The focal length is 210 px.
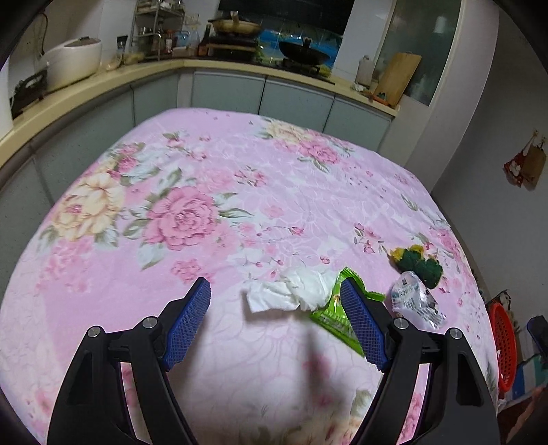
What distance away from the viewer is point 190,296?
94mm

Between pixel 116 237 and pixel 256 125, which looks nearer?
pixel 116 237

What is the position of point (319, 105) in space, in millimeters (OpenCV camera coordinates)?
(234, -628, 946)

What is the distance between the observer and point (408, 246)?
245 mm

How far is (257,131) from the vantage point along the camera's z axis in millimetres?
357

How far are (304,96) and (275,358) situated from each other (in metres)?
1.095

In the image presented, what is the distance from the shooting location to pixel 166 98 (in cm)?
74.8

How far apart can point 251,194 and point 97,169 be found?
0.223m

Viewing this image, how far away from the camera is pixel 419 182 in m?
0.446

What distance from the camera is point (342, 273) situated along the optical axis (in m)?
0.167

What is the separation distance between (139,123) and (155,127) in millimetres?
451

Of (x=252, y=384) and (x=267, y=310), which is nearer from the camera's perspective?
(x=252, y=384)

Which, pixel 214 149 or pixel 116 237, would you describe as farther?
pixel 214 149

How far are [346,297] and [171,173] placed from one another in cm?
23.2

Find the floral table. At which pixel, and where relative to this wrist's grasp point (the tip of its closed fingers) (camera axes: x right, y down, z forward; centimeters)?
(205,191), offset (-7.6, -7.5, 9.5)

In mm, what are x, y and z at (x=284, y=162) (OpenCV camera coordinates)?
(16, -97, 306)

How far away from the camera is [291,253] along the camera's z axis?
0.652 ft

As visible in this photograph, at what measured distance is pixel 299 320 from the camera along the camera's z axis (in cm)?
15.4
